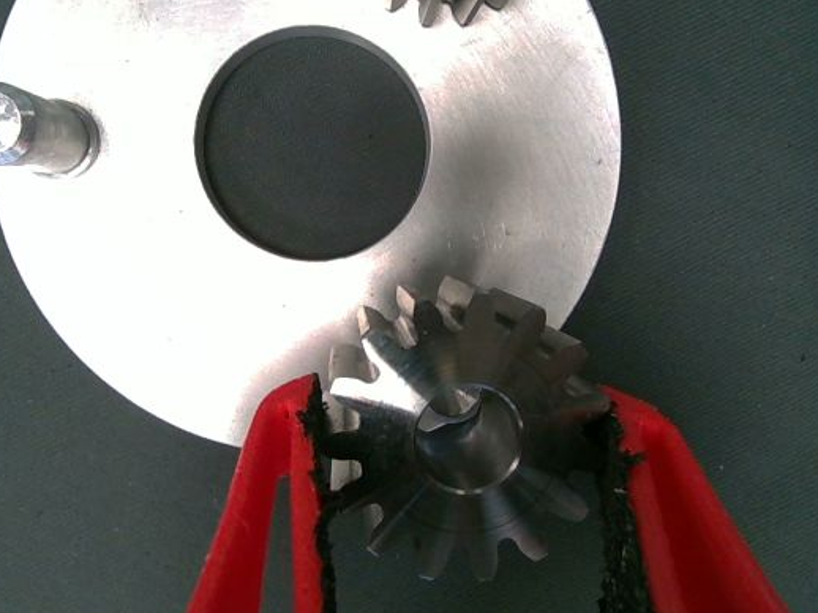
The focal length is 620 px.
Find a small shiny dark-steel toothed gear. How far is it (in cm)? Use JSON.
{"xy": [463, 406], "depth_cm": 9.0}
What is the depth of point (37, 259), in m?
0.128
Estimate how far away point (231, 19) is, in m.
0.128
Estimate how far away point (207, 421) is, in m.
0.133
